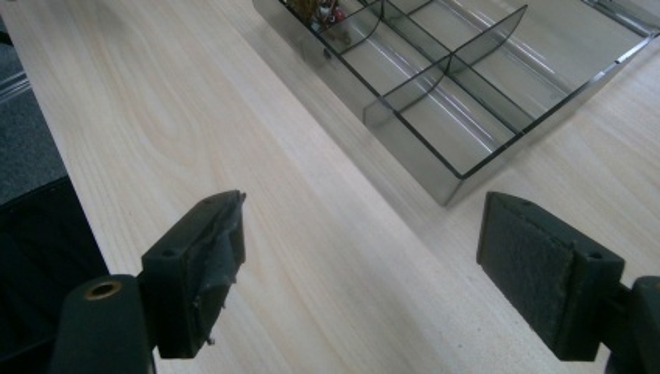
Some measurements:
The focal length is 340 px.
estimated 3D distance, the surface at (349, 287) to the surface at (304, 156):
76 mm.
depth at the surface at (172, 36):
239 mm.
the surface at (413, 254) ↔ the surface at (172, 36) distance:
220 mm.
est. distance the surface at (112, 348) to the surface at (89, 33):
279 mm.
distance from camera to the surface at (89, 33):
247 mm.
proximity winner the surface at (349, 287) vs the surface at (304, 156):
The surface at (349, 287).
